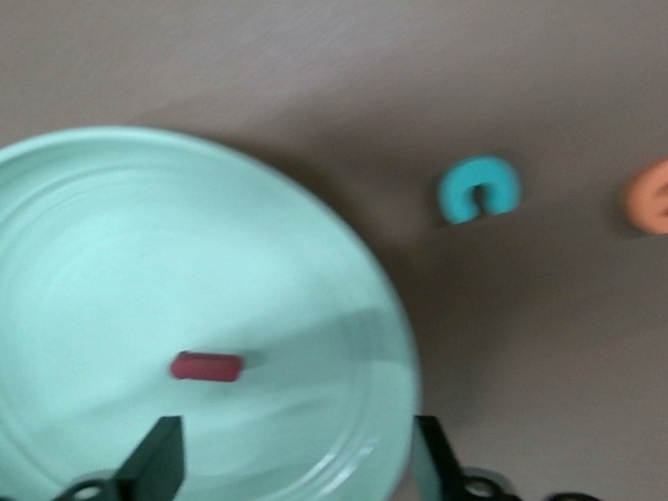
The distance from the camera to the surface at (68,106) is 6.6 in.
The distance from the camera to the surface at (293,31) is 6.2 in.
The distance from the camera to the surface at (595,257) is 7.0 in.
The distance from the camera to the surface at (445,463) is 4.8 in.
